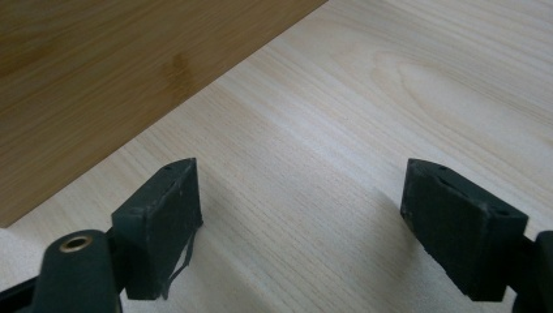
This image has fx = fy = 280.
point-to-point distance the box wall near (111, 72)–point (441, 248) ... 0.113 metres
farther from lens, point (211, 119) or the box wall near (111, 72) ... point (211, 119)
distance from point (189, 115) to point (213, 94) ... 0.015 metres
